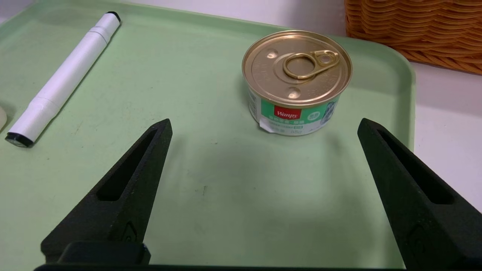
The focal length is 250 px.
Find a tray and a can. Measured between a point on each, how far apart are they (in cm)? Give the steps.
Tray: pixel (268, 201), depth ≈ 14.5 cm
Can: pixel (296, 63), depth ≈ 16.1 cm
Difference in the image plane ≈ 8.9 cm
Depth difference = 16.1 - 14.5 = 1.6 cm
Straight-line distance = √(difference in the image plane² + depth difference²) = √(8.9² + 1.6²) = 9.0 cm
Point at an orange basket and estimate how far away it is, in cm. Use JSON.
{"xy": [429, 28], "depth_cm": 16.2}
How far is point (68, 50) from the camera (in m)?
0.24
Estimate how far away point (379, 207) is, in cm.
13.9
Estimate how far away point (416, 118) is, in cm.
17.2
